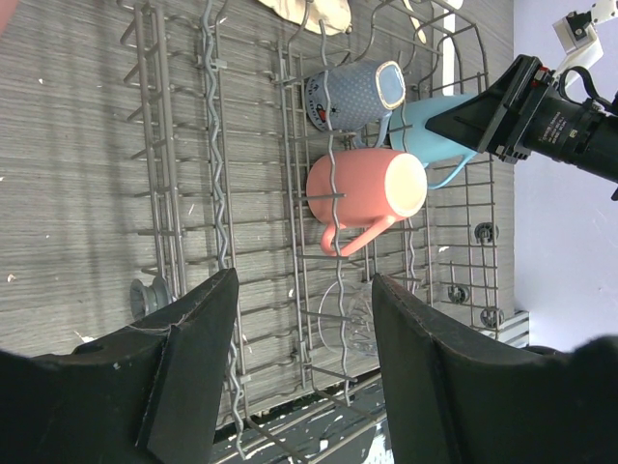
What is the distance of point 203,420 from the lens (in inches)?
3.96

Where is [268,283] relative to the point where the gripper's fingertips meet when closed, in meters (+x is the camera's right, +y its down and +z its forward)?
(-0.038, 0.034, 0.231)

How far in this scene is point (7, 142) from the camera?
0.25m

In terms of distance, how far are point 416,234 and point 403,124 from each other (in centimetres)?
16.1

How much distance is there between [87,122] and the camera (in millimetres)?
276

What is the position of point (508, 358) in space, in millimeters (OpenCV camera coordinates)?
(34, 21, 64)

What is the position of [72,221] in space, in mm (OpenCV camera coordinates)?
(-170, -8, 270)

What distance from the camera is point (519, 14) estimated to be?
809 mm

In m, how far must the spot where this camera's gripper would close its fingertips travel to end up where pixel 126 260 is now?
0.20

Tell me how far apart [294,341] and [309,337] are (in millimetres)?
18

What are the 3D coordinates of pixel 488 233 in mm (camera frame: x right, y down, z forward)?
(251, 0, 526)

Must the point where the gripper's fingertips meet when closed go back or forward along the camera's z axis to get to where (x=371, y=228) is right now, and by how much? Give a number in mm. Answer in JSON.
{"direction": "forward", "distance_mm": 199}

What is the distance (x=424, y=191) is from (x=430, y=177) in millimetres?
233

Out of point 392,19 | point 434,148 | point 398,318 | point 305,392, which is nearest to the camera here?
point 398,318

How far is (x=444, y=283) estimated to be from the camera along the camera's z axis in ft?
1.95

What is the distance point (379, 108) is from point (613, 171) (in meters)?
0.23

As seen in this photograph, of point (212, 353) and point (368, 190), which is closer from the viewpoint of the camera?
point (212, 353)

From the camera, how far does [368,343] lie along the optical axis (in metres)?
0.38

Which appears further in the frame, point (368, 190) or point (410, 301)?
point (368, 190)

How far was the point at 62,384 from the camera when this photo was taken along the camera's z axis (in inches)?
1.85

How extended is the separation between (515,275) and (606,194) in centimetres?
23.4

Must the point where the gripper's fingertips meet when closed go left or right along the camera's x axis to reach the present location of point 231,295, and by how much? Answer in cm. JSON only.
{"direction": "left", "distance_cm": 2.6}

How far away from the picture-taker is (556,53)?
0.76 m

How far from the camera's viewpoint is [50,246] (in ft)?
0.86

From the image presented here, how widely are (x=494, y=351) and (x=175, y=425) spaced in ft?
0.22

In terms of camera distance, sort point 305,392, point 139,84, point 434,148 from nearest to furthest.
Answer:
point 139,84 < point 305,392 < point 434,148

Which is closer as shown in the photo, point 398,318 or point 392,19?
point 398,318
